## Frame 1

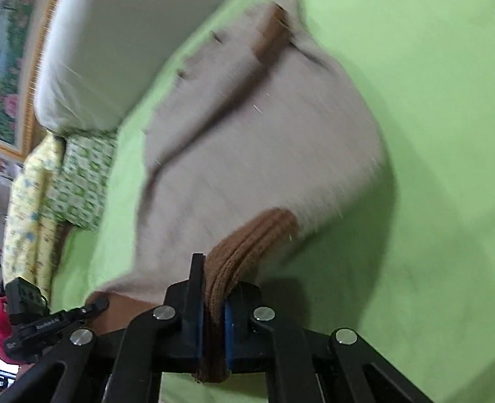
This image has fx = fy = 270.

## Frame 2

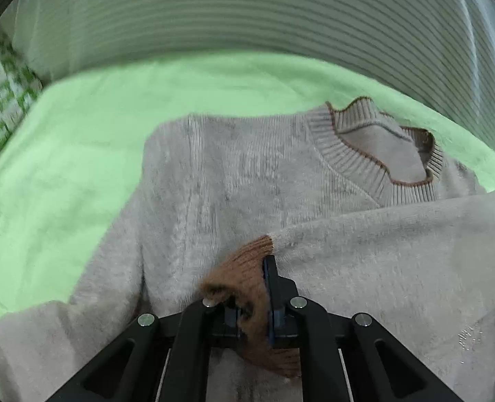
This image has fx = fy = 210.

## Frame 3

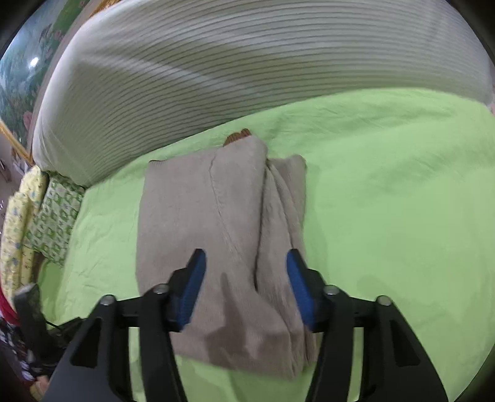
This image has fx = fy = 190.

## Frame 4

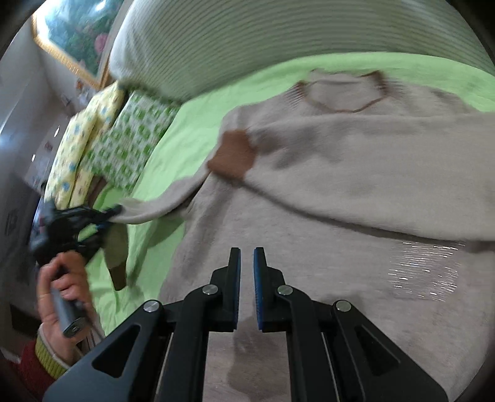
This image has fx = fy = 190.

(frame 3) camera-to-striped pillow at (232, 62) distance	21 cm
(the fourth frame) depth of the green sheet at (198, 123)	40 cm
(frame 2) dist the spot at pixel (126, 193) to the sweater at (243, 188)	9 cm
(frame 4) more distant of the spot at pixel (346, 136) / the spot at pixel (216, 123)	The spot at pixel (216, 123)
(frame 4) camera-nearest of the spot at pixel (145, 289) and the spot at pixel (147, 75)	The spot at pixel (145, 289)
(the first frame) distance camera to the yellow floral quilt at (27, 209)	70 cm
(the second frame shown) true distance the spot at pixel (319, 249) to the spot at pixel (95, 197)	18 cm
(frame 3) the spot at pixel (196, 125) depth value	32 cm
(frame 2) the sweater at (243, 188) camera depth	17 cm
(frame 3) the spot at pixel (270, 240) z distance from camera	19 cm
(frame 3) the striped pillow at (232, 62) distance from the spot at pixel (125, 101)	20 cm
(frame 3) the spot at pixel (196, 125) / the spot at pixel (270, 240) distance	25 cm
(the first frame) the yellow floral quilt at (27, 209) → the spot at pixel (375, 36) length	103 cm
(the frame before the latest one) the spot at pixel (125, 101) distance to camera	26 cm
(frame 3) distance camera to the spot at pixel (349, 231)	18 cm
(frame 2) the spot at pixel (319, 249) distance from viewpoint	14 cm
